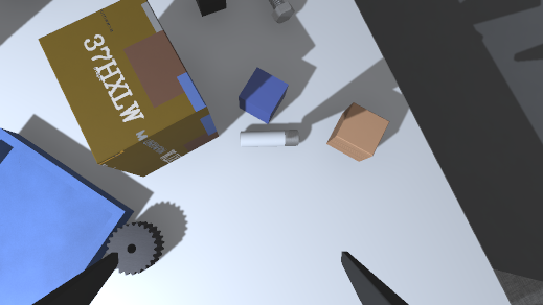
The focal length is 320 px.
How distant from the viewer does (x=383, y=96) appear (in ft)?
0.978

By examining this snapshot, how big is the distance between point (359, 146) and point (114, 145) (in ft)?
0.582

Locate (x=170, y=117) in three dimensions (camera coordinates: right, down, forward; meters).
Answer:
(-0.063, -0.021, 0.191)

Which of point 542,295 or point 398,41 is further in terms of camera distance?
point 542,295

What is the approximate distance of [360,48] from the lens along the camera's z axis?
305 mm

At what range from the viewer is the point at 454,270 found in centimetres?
27.6

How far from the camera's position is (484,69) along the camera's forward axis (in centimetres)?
56.6

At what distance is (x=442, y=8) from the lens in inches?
23.57

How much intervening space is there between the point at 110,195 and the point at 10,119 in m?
0.117

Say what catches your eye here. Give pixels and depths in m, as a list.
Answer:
- box (129, 88): 0.192 m
- cube (263, 95): 0.258 m
- gear (143, 247): 0.237 m
- battery (269, 138): 0.269 m
- tray (8, 236): 0.249 m

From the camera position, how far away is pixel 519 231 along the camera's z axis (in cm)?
64.0

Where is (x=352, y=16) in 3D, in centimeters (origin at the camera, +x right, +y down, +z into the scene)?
(7.8, -13.3, 31.0)

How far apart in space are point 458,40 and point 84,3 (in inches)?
23.77

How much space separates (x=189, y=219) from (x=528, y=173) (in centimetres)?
59.1

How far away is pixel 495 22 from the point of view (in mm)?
515

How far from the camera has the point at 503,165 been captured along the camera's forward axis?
2.008 ft

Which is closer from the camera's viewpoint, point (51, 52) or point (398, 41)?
point (51, 52)

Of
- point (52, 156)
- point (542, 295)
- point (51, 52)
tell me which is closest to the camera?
point (51, 52)
